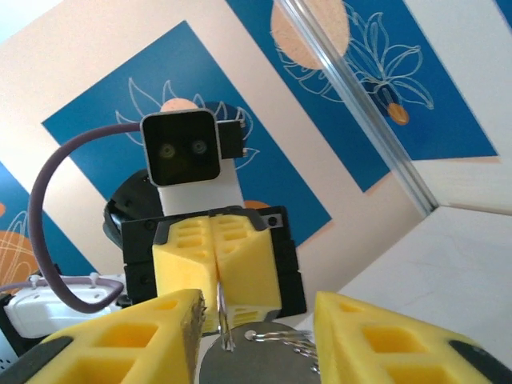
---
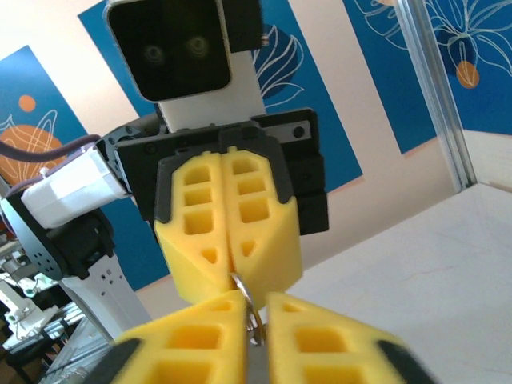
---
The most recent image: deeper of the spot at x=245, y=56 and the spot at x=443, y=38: The spot at x=443, y=38.
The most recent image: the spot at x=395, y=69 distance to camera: 73.5 cm.
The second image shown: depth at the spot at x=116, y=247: 79.8 cm.
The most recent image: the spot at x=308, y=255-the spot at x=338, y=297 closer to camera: The spot at x=338, y=297.
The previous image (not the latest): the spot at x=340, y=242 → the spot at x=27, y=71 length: 85.8 cm.
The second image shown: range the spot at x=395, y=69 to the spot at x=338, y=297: 53.9 cm.
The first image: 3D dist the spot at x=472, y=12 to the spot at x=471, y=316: 44.8 cm.
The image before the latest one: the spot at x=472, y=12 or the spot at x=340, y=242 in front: The spot at x=472, y=12.
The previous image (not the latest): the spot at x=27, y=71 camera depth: 70.7 cm.
